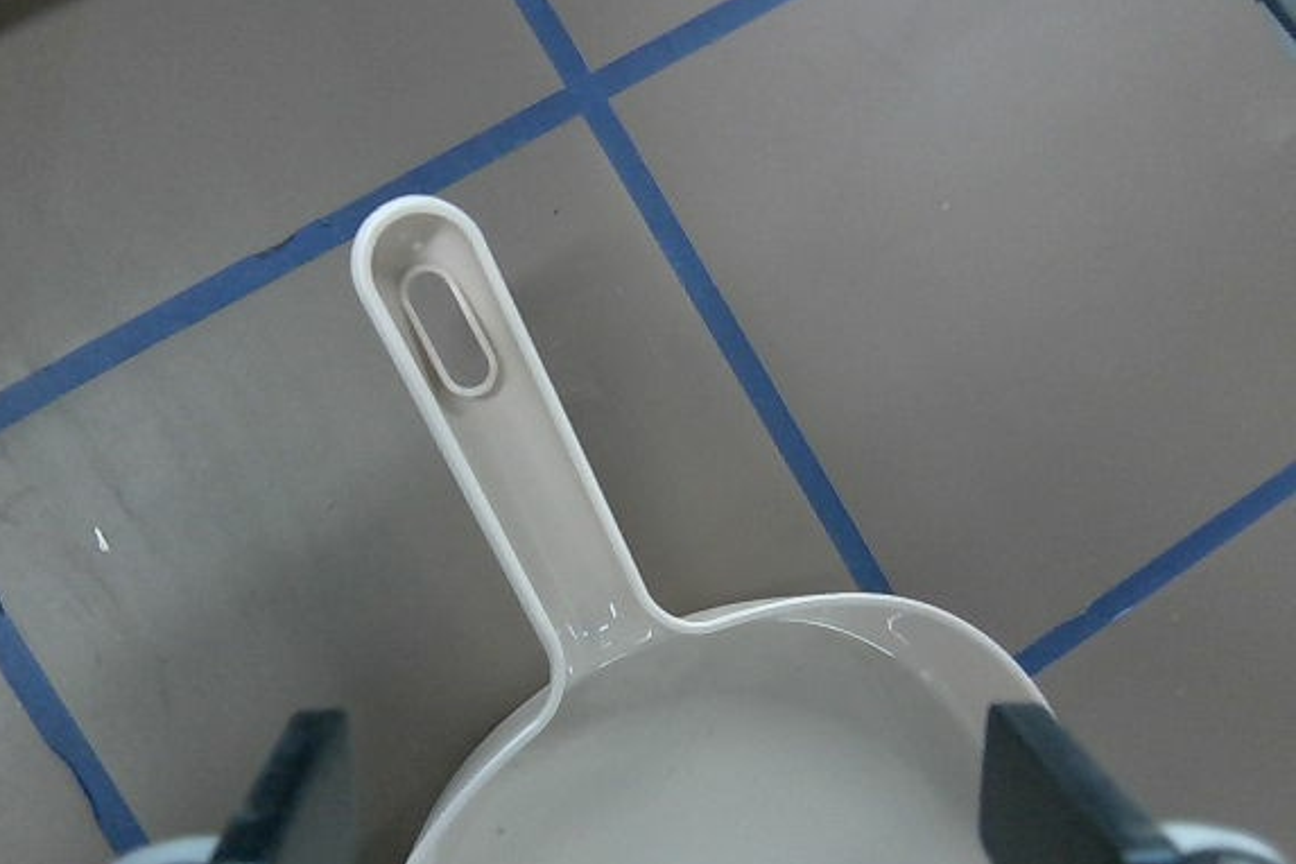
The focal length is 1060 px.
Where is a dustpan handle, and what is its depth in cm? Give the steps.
Pixel: (424, 270)
Edges: (389, 203), (616, 656)
Span in the image = sqrt((616 - 389)**2 + (656 - 203)**2) = 507 px
Real span ~ 15.2 cm
Distance from the camera = focal length * real span / span in the image = 1060 * 15.2 / 507 = 31.8 cm
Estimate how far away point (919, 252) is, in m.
0.36
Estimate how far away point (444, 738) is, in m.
0.33
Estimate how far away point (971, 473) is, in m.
0.36
